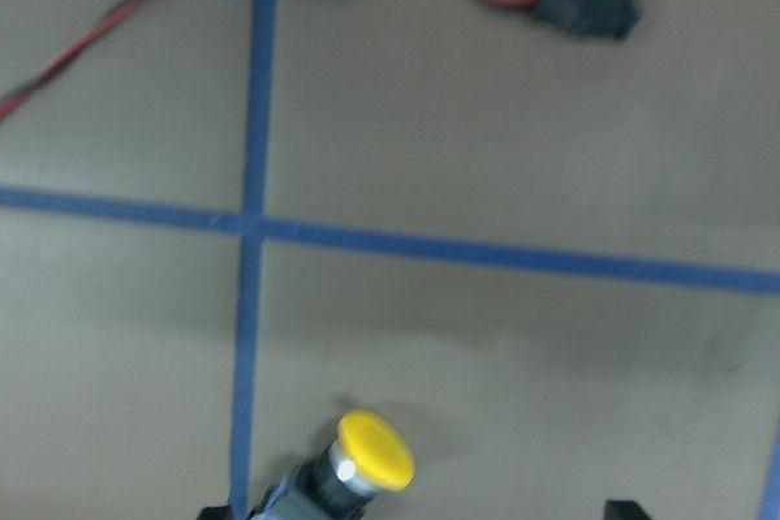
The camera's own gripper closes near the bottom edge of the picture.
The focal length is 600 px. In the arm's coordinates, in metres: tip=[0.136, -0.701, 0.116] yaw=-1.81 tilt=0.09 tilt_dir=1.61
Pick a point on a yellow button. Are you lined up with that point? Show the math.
Yellow button: at (373, 445)
Where the gripper would land: (418, 393)
Gap right in the picture ≈ -0.019 m
Gap up in the picture ≈ -0.015 m
Picture right, in the arm's axes = (cos(yaw), sin(yaw)) = (cos(-1.81), sin(-1.81)) = (-0.237, -0.972)
Picture up, in the arm's axes = (-sin(yaw), cos(yaw)) = (0.972, -0.237)
Move = gap right * picture right + gap up * picture up = -0.019 * (-0.237, -0.972) + (-0.015) * (0.972, -0.237) = (-0.010, 0.022) m
Target = tip + move = (0.136, -0.701) + (-0.010, 0.022) = (0.126, -0.679) m
Length of the move = sqrt((-0.010)^2 + 0.022^2) = 0.024 m
Lined up (within 0.02 m)? 0.024 >= 0.02, so no
